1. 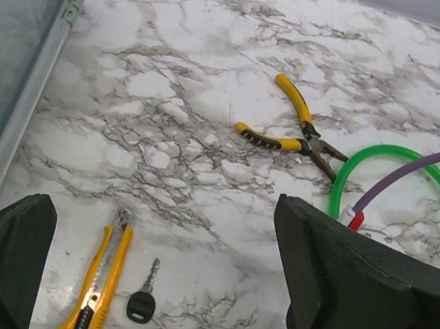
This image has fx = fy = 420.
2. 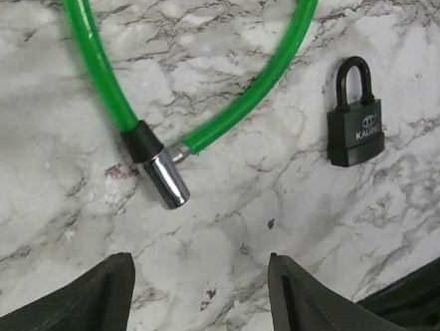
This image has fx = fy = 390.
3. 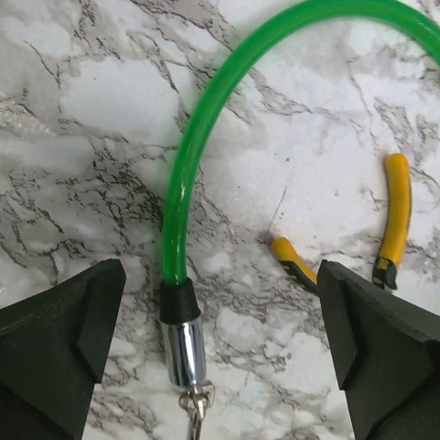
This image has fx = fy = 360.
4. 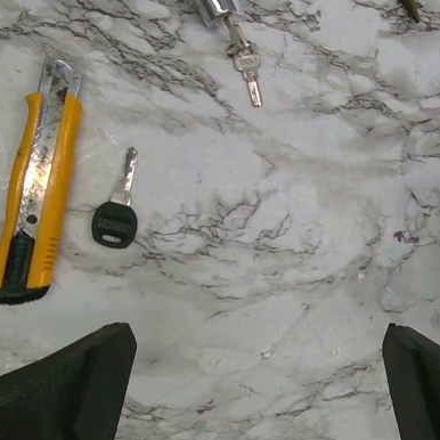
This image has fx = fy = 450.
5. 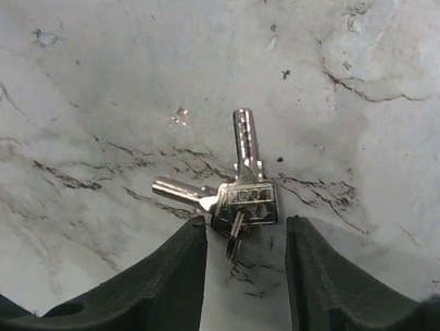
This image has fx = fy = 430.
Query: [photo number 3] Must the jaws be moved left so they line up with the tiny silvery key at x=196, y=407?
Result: yes
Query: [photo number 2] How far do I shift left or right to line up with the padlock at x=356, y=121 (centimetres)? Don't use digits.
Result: right: twelve centimetres
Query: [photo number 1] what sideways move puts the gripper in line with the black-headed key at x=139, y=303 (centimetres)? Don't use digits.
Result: left: three centimetres
